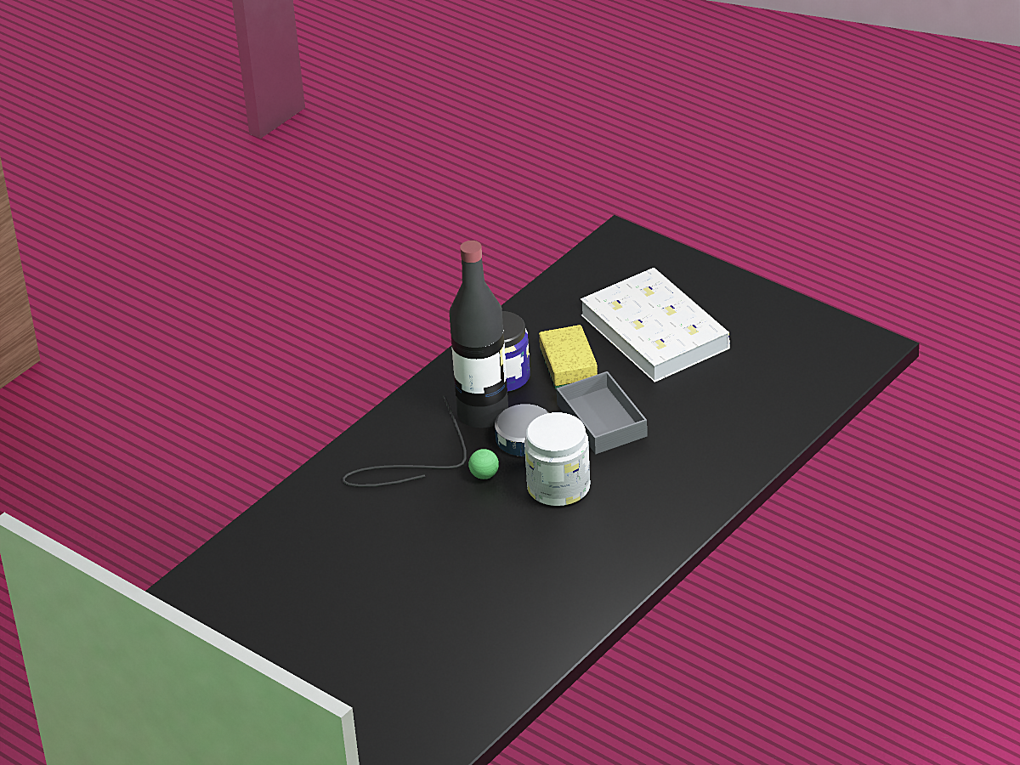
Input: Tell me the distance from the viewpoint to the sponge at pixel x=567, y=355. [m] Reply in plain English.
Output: Estimated at 4.3 m.
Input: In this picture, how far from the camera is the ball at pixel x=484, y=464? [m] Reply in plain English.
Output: Close to 4.1 m.
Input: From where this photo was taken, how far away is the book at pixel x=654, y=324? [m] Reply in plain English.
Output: It's 4.3 m away.
